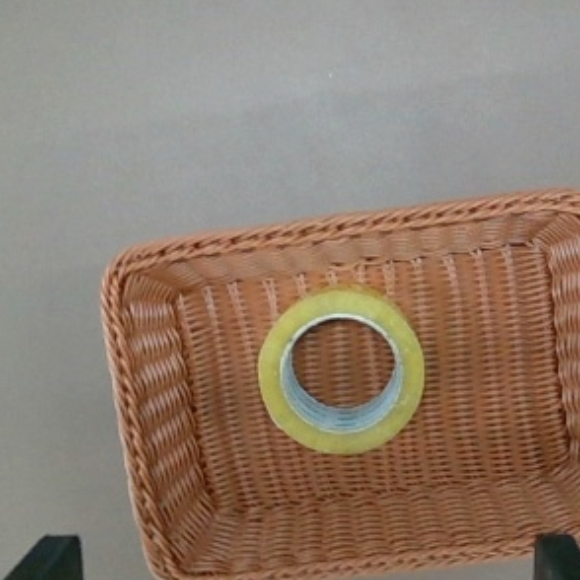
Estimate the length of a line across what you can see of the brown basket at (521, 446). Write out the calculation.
Real span ≈ 24.5 cm
Edge pixels: (352, 216), (395, 568)
Span in pixels = √((395 − 352)² + (568 − 216)²) = 355 px
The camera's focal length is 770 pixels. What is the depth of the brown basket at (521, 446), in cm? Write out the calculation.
Depth = focal length × real span / span in pixels = 770 × 24.5 / 355 = 53.1 cm
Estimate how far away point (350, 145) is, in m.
0.562
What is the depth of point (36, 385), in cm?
57.6
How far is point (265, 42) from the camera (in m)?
0.558
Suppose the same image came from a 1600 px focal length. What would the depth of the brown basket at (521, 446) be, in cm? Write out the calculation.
Depth = focal length × real span / span in pixels = 1600 × 24.5 / 355 = 110.4 cm
